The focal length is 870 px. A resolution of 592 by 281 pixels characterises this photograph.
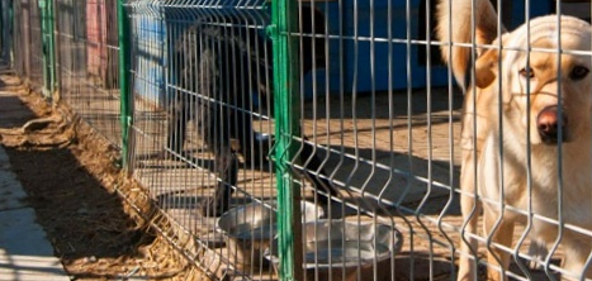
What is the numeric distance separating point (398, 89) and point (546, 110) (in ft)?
27.5

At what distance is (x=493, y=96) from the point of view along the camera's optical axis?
8.05ft

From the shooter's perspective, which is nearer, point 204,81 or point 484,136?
point 484,136

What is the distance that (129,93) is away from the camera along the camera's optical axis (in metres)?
5.52

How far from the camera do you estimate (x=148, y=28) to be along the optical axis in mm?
4933

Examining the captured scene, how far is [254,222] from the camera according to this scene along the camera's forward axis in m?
3.68

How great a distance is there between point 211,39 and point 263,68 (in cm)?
26

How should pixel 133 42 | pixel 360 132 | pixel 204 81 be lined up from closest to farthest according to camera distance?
pixel 204 81
pixel 133 42
pixel 360 132

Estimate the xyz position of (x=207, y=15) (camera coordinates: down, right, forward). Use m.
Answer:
(-0.53, -0.37, 3.72)

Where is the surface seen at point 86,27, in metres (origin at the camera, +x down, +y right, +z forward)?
(-0.87, -1.61, 6.81)

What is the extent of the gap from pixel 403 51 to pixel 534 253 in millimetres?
6201

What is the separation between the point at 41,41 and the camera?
1013cm

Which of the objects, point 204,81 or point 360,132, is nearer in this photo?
point 204,81

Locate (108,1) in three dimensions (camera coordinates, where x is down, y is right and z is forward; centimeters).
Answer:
(-92, -124, 584)

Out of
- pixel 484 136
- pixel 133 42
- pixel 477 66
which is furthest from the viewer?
pixel 133 42

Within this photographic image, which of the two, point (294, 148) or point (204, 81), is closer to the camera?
point (294, 148)

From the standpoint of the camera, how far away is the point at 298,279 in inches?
113

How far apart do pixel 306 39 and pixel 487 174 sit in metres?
0.88

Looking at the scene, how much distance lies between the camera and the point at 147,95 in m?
5.08

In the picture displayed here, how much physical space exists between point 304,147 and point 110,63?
11.0ft

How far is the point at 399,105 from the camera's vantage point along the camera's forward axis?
9463 millimetres

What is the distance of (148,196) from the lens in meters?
5.01

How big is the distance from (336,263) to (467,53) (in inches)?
38.7
